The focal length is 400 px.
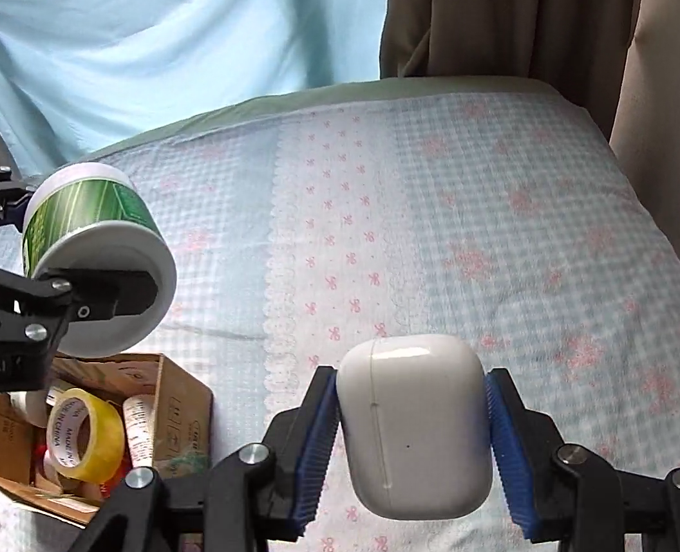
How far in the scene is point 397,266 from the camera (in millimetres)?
437

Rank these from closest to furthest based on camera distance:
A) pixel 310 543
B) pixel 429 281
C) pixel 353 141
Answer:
pixel 310 543 → pixel 429 281 → pixel 353 141

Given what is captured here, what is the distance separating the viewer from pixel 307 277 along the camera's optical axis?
452mm

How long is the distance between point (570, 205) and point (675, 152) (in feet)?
0.995

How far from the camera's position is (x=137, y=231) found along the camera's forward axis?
5.48 inches

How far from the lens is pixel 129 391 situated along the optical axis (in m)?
0.382

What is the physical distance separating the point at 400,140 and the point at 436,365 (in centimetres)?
51.1

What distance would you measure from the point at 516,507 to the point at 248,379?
367 millimetres

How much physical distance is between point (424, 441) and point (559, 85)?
2.740 ft

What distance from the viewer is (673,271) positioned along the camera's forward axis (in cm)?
36.4

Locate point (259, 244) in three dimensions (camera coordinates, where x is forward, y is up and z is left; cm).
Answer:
(49.4, 3.9, 10.2)

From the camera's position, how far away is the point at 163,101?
0.886 m

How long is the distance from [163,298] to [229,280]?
31.3cm

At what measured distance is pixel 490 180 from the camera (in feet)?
1.586

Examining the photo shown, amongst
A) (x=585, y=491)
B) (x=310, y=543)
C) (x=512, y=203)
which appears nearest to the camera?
(x=585, y=491)

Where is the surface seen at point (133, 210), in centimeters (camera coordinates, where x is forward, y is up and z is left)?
(14.9, 2.7, 8.8)

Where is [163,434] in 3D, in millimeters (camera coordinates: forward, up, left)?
(293, -131, 155)

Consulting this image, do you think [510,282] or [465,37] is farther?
[465,37]

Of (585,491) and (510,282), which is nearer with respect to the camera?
(585,491)

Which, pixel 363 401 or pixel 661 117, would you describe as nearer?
pixel 363 401

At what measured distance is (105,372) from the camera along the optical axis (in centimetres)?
35.3

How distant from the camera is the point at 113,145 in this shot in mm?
734

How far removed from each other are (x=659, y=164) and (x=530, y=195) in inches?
13.86
